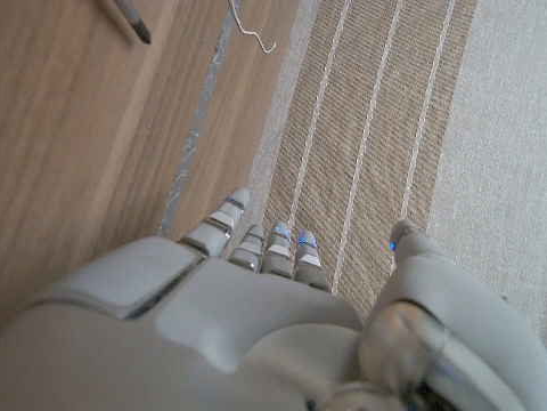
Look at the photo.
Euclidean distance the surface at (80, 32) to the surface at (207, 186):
196 mm
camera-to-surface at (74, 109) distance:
121 mm
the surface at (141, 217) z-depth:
194 mm
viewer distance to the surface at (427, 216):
455 mm
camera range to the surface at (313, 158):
480 mm
